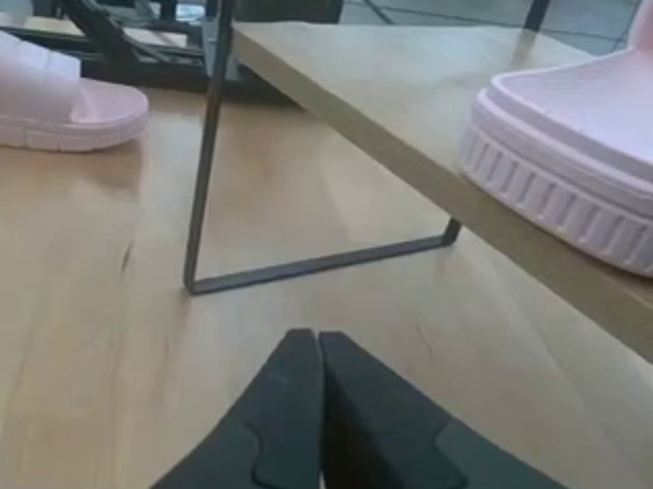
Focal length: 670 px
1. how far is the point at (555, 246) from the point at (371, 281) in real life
Roughly 24.1 cm.
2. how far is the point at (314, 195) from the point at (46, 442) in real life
Roughly 27.9 cm.
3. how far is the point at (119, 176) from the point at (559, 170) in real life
Roughly 35.2 cm.
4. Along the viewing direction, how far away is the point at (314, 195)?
Approximately 48.8 cm.
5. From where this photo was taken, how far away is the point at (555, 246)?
Looks like 17.2 cm.
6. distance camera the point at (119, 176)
Roughly 45.2 cm from the viewpoint.
